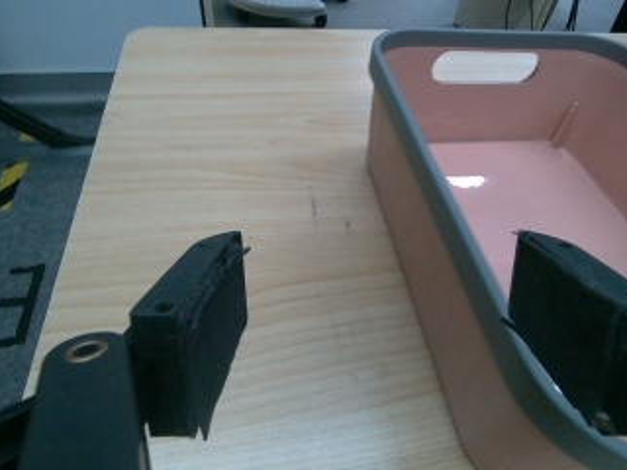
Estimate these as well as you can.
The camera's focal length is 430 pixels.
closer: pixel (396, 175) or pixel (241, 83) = pixel (396, 175)
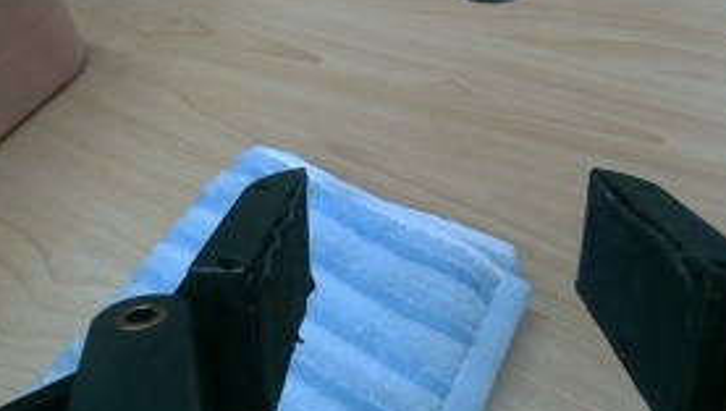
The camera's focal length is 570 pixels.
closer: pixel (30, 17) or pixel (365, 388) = pixel (365, 388)
